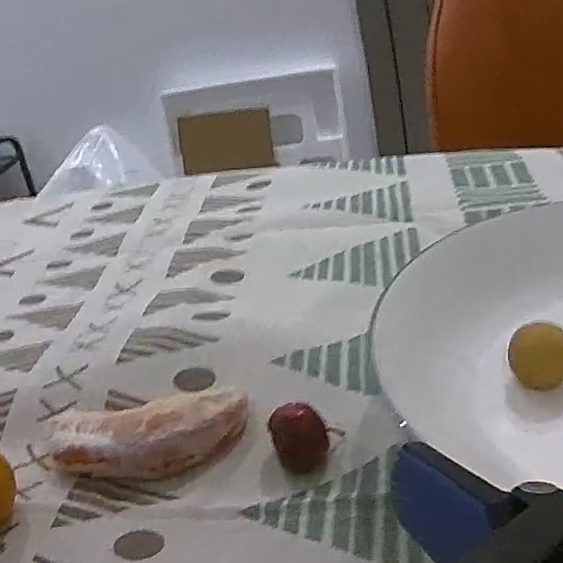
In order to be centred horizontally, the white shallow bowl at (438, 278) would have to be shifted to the left.
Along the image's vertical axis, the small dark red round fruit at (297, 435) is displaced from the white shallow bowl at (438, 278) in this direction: down.
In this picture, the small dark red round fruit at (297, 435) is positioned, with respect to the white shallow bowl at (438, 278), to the left.
